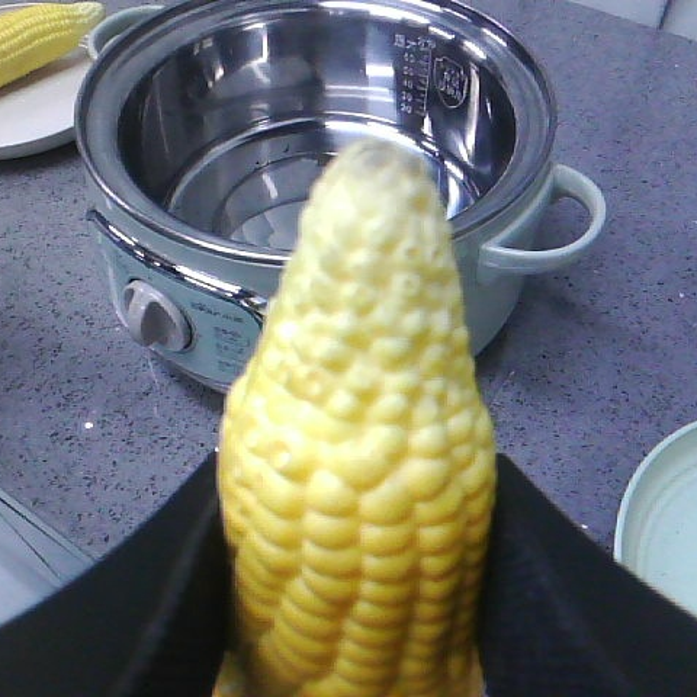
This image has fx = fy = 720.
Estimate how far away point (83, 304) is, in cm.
43.8
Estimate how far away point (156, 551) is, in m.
0.08
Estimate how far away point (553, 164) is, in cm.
34.3
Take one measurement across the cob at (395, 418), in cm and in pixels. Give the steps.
Actual size ≈ 3.6 cm
Edge pixels: (224, 418), (490, 418)
Size in the image = 490 − 224 = 266 px
